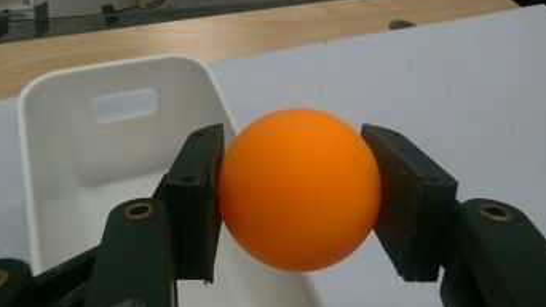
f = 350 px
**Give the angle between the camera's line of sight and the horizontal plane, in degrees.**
53

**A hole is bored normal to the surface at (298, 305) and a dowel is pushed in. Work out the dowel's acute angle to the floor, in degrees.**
0

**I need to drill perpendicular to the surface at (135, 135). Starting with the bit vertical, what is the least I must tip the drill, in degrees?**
80

